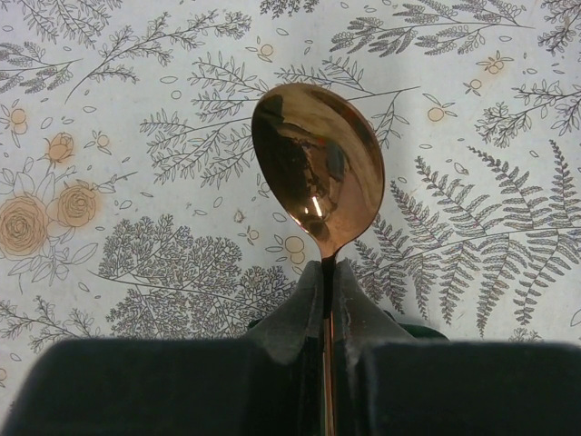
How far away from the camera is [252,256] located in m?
0.23

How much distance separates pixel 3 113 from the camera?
0.28 meters

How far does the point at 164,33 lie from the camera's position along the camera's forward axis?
10.07 inches

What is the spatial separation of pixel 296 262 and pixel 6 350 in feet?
0.63

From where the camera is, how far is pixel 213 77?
246 millimetres

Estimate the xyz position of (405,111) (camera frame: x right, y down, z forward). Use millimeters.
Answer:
(65, -60, 217)

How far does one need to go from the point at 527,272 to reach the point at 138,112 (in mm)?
247

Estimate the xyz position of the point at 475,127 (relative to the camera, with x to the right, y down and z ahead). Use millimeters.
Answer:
(102, -50, 208)

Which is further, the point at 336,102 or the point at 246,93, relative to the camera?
the point at 246,93

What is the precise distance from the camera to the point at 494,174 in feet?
0.67

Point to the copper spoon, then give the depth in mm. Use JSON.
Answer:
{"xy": [317, 186], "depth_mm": 119}

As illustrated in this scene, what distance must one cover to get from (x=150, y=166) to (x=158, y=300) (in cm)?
8.1

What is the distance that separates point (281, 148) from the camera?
0.12m

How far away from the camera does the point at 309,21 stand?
0.770ft

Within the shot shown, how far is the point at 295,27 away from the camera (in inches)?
9.30

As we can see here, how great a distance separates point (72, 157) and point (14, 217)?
0.05 metres

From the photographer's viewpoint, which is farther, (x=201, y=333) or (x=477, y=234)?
(x=201, y=333)

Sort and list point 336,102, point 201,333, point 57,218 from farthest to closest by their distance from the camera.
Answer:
point 57,218
point 201,333
point 336,102
